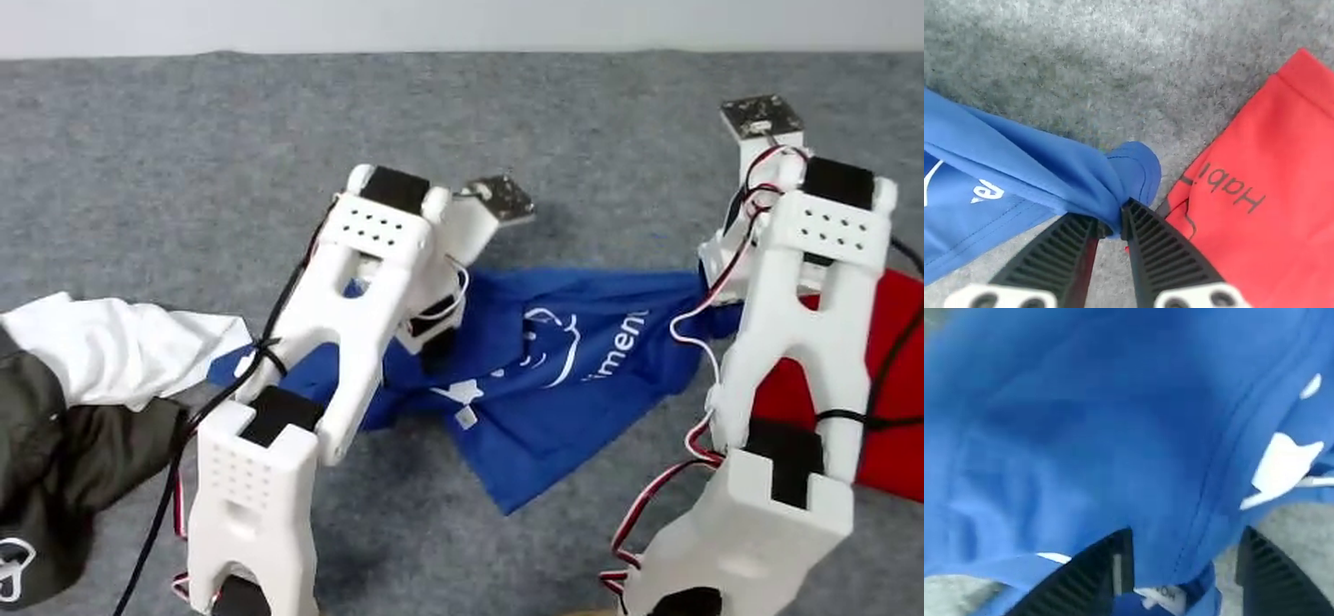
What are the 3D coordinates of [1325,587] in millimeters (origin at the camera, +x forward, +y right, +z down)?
(180, 91, 58)

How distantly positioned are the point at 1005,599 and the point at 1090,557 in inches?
2.86

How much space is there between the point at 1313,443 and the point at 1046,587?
0.091m

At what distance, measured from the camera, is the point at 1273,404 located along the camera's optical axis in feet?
0.406

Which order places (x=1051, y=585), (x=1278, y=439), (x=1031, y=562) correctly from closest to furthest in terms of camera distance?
1. (x=1051, y=585)
2. (x=1278, y=439)
3. (x=1031, y=562)

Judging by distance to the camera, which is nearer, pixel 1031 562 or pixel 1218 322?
pixel 1218 322

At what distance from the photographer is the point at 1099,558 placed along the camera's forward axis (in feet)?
0.380

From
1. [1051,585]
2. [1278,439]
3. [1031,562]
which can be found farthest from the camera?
[1031,562]

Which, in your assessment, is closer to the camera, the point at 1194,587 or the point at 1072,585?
the point at 1072,585

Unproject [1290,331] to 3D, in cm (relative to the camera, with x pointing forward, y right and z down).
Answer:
(11.7, 4.7, -3.8)

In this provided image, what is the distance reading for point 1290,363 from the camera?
0.120m

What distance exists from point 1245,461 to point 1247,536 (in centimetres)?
2.6

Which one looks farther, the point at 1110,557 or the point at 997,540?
the point at 997,540

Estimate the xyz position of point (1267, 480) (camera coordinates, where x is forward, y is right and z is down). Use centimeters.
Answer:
(13.2, 4.7, 0.6)

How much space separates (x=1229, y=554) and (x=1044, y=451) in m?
0.092

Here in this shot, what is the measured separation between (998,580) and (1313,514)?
0.420 ft

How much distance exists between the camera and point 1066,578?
0.105 m

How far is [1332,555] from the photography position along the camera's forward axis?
6.78 inches

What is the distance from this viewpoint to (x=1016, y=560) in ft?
0.496

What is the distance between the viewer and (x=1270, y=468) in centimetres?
13.1

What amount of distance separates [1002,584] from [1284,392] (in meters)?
0.138

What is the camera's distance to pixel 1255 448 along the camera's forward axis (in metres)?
0.129

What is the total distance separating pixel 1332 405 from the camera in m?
0.122
